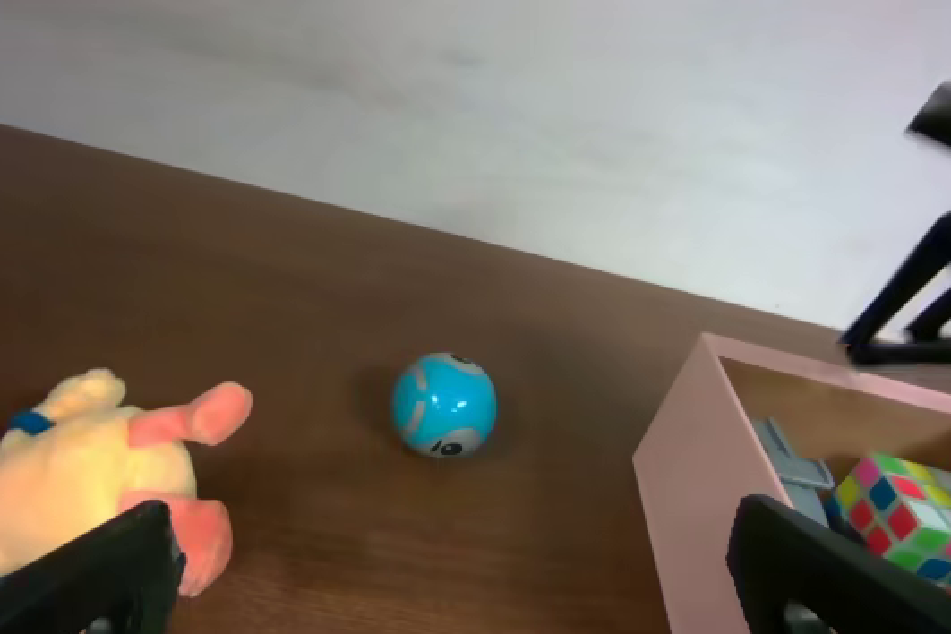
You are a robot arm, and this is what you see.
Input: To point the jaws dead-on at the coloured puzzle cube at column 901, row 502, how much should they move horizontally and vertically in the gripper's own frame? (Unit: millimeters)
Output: 245mm right, 158mm down.
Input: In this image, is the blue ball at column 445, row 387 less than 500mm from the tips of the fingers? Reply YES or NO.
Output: YES.
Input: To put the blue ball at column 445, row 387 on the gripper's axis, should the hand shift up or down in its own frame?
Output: Down.
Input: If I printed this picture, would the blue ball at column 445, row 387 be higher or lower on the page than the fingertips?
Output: Higher.
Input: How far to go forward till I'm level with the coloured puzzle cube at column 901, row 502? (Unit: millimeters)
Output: 173mm.
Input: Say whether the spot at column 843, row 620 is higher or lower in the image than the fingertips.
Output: Lower.
